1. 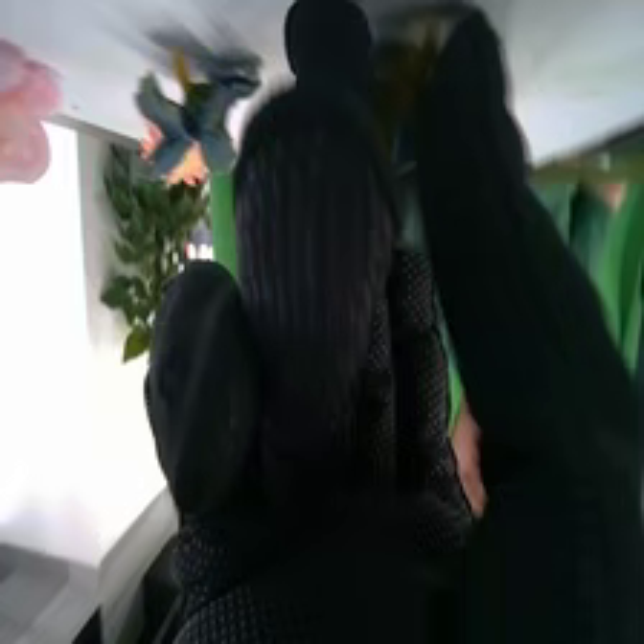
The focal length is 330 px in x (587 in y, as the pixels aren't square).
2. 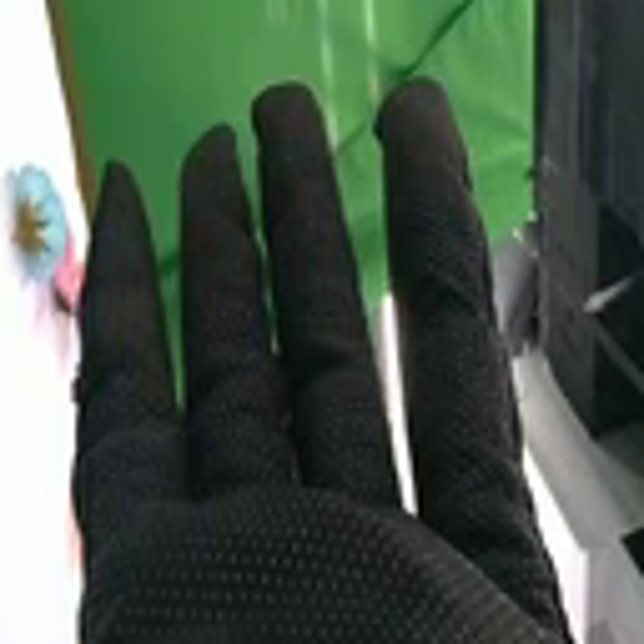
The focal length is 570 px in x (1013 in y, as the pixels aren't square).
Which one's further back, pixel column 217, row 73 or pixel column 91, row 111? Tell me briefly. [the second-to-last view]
My answer is pixel column 91, row 111.
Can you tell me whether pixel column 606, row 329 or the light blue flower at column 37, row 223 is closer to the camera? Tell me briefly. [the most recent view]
The light blue flower at column 37, row 223, it seems.
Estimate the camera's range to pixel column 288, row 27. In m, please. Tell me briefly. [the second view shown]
Somewhere near 1.57 m.
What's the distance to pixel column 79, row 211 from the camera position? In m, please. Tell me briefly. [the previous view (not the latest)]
Close to 2.18 m.
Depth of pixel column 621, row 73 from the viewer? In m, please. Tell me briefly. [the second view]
I'd say 3.10 m.
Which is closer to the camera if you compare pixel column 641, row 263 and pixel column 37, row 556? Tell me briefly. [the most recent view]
Pixel column 37, row 556, by the look of it.
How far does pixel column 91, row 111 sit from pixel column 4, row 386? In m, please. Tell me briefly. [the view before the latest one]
~3.25 m
